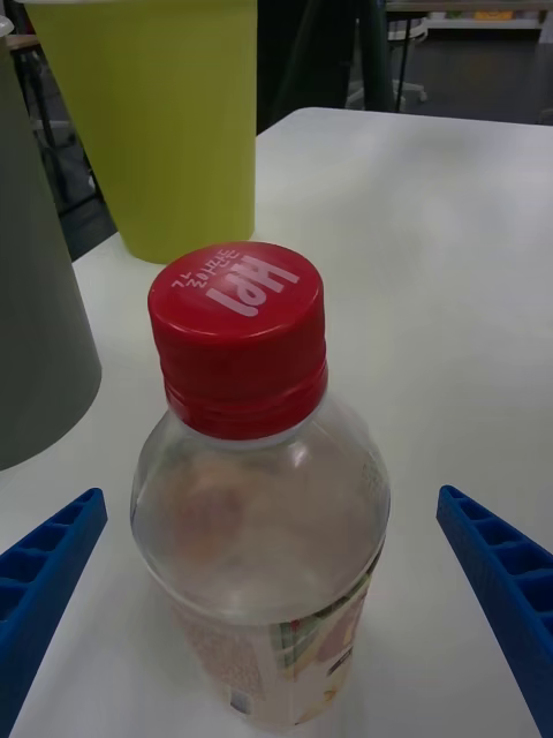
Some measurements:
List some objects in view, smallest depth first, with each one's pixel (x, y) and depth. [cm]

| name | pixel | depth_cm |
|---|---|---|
| clear plastic bottle | [260, 499] | 9.6 |
| gray cup | [51, 370] | 30.1 |
| yellow-green cup | [159, 96] | 37.0 |

